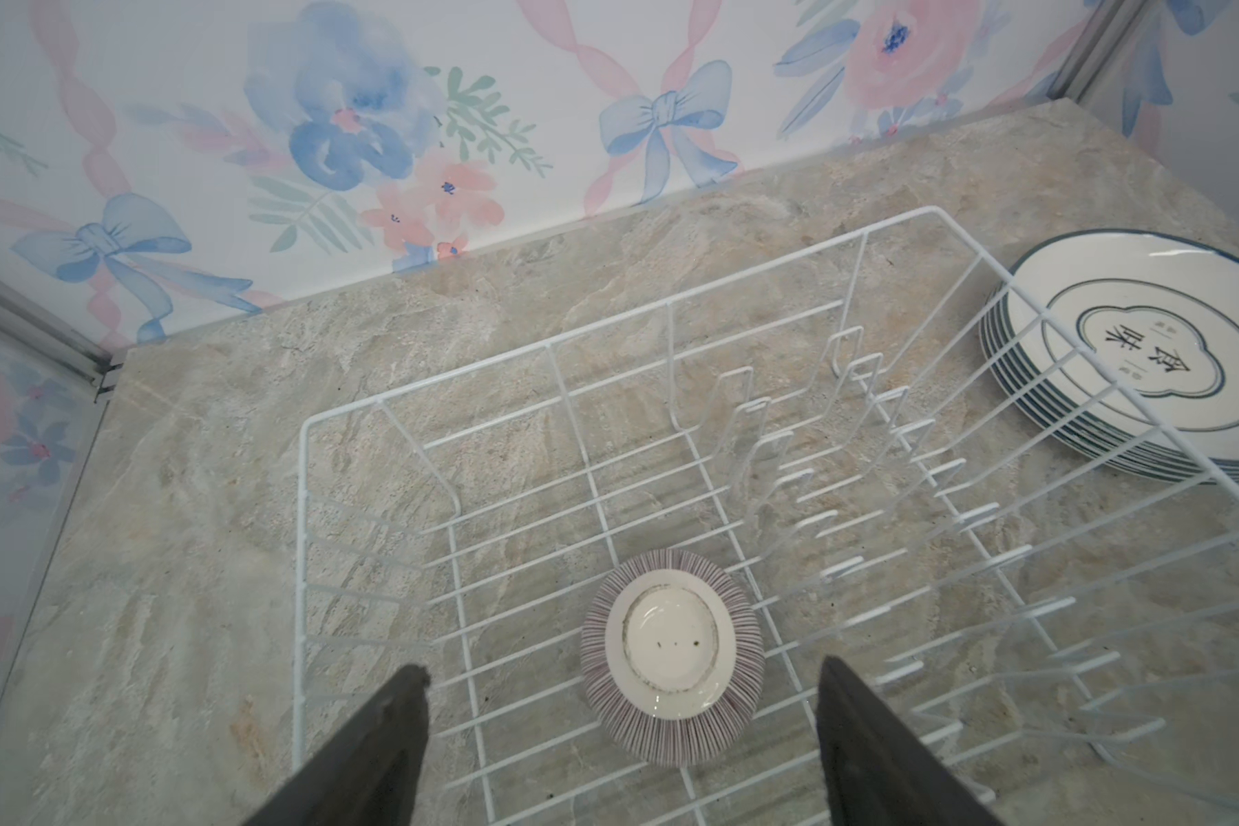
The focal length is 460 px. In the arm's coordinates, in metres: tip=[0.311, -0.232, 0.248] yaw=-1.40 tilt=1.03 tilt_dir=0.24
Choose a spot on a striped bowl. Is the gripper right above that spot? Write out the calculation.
Striped bowl: pixel (671, 655)
Where the gripper would land: (643, 716)
Gap right in the image ≈ 0.015 m
Gap up in the image ≈ 0.025 m
Image right, in the arm's axes = (cos(yaw), sin(yaw)) = (cos(-1.40), sin(-1.40)) = (0.170, -0.985)
Image up, in the arm's axes = (-sin(yaw), cos(yaw)) = (0.985, 0.170)
Move = gap right × image right + gap up × image up = 0.015 × (0.170, -0.985) + 0.025 × (0.985, 0.170) = (0.027, -0.011) m
Target = tip + move = (0.311, -0.232) + (0.027, -0.011) = (0.338, -0.243) m
Length of the move = √(0.027² + (-0.011)²) = 0.029 m
Lined up (within 0.02 m)? 0.029 ≥ 0.02, so no
